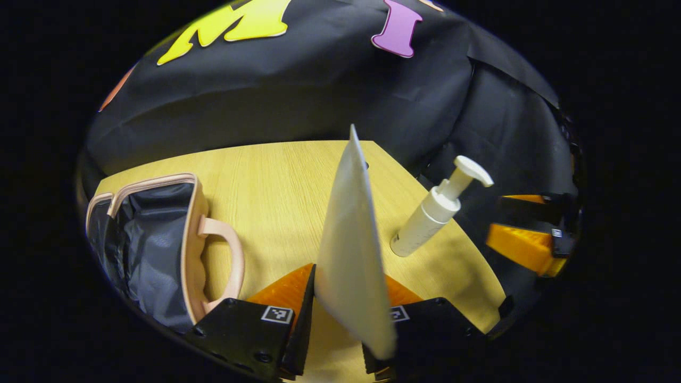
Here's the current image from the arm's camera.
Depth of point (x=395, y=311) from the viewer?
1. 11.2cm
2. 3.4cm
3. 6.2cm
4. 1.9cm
3

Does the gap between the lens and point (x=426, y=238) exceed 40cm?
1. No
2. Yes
1

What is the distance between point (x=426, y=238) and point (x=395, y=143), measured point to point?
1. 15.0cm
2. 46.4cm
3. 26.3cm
2

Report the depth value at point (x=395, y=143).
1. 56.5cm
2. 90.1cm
1

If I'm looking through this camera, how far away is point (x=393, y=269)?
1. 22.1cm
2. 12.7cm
1

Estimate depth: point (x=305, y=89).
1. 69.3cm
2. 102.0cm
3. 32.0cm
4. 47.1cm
3

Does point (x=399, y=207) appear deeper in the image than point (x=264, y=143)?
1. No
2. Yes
1

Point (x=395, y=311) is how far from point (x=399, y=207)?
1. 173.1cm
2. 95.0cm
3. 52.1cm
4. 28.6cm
4

